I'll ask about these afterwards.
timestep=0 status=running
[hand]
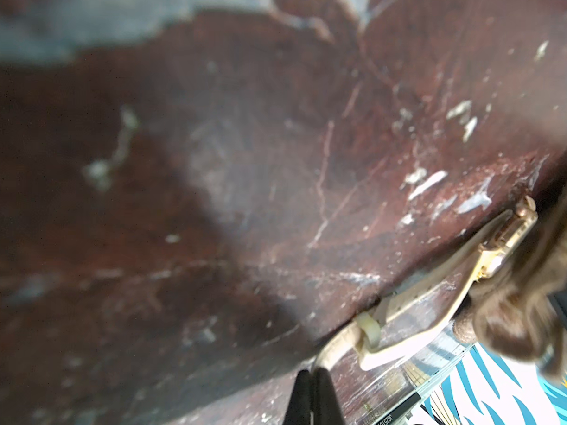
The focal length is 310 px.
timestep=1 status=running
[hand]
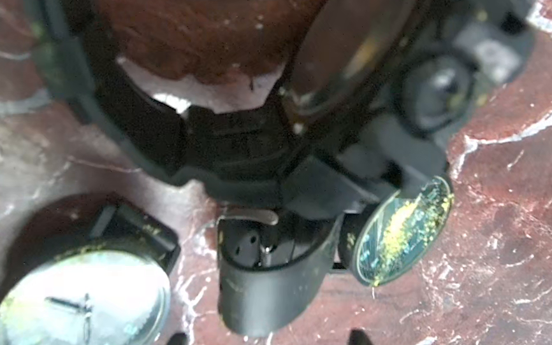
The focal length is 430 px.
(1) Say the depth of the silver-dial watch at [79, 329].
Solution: 10.9 centimetres.
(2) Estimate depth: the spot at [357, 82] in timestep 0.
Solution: 4.3 centimetres.
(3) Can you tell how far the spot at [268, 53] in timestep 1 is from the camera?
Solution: 9.7 centimetres.
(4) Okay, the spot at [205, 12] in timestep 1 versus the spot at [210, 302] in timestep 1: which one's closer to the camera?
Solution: The spot at [205, 12] in timestep 1.
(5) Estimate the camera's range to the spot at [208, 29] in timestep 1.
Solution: 8.9 centimetres.
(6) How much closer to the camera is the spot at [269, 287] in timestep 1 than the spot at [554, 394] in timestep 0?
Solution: 37.1 centimetres.
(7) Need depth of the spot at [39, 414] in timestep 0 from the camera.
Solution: 5.1 centimetres.
